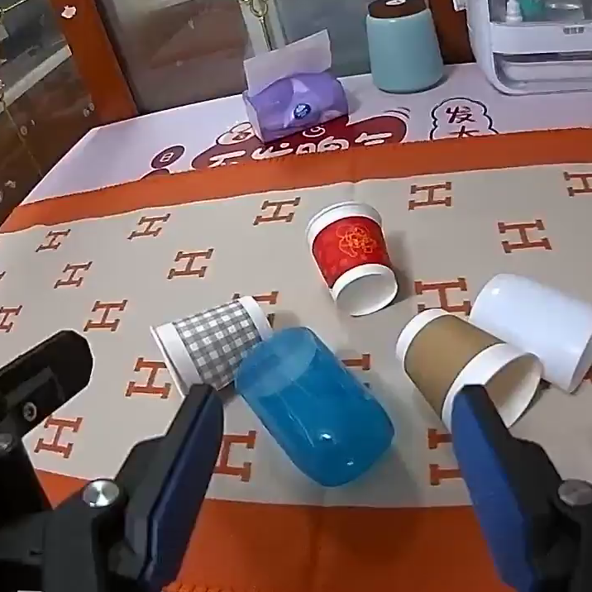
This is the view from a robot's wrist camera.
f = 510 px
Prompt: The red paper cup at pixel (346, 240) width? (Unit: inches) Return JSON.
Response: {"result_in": 2.3}

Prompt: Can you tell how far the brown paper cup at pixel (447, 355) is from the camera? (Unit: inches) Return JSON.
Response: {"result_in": 12.2}

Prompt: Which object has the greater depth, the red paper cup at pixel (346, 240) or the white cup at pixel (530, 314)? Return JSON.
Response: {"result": "red paper cup"}

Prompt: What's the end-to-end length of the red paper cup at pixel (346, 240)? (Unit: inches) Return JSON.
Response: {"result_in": 3.8}

